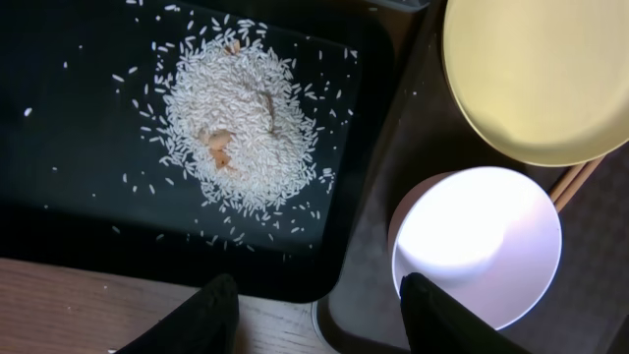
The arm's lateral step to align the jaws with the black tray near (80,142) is 16.1 centimeters to the left.
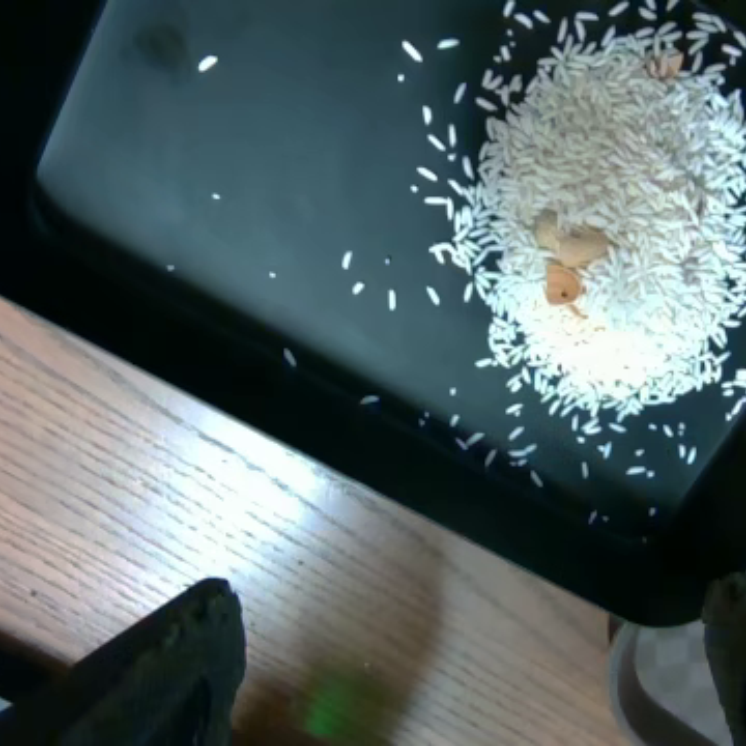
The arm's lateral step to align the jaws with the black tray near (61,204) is 13.1 centimeters to the left.
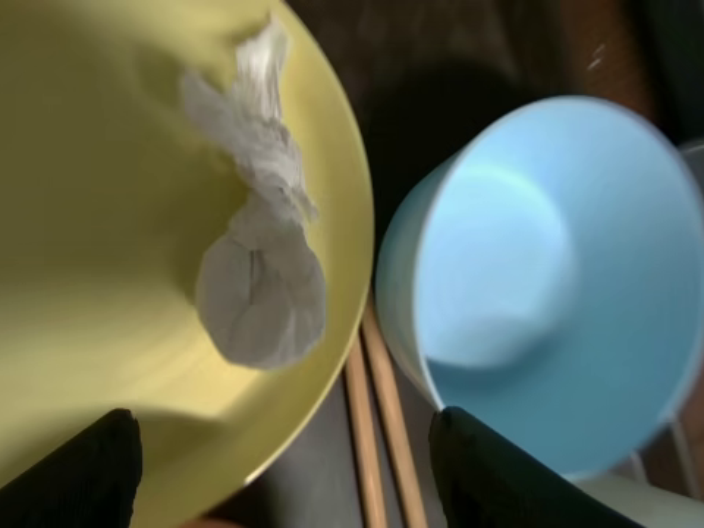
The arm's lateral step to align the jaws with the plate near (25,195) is 7.8 centimeters to the left.
